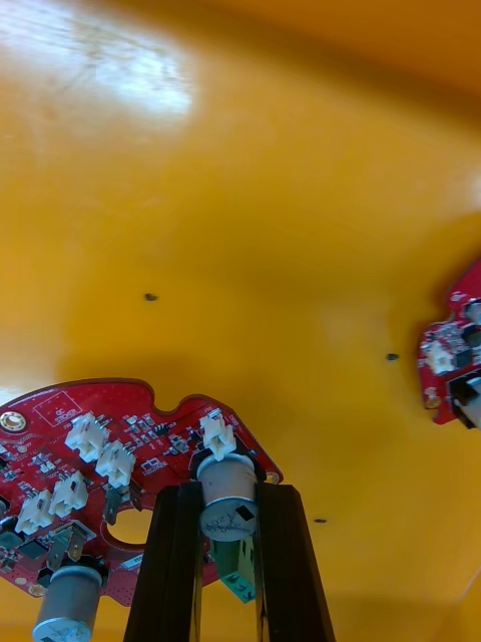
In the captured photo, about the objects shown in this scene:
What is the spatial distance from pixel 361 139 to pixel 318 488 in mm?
141

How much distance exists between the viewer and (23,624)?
184 millimetres

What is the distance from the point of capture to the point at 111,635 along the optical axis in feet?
0.635

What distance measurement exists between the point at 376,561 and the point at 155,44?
0.236 meters

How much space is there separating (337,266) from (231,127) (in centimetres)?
5.7

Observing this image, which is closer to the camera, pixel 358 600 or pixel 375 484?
pixel 375 484

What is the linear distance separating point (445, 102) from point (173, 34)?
8.5 cm

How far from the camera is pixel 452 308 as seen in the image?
0.436 ft

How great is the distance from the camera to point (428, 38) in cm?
11.6

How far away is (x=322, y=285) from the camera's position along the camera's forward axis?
5.50 inches

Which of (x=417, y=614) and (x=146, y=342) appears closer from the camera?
(x=146, y=342)

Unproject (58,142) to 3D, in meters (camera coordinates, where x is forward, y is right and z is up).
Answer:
(0.117, -0.051, 0.050)

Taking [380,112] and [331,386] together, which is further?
[331,386]

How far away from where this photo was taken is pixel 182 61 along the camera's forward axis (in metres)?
0.112

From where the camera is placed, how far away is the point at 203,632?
0.659 feet

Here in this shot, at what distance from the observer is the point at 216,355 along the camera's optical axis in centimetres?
14.6

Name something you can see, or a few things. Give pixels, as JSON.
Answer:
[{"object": "round red circuit board", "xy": [91, 441]}]

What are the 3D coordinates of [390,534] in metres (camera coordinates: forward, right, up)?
(0.188, 0.077, -0.107)
